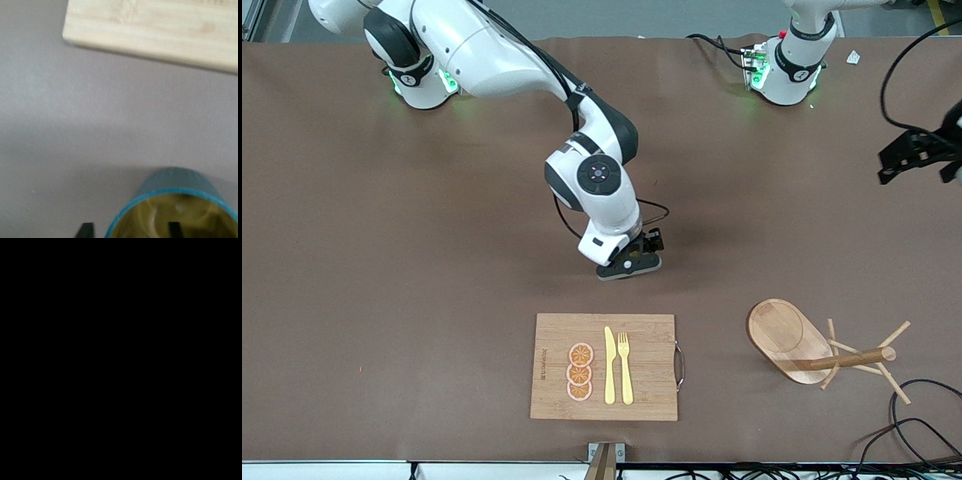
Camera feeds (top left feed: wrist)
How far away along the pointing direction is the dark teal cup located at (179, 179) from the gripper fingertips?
Approx. 0.011 m.
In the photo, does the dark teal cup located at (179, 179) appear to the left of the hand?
Nope.
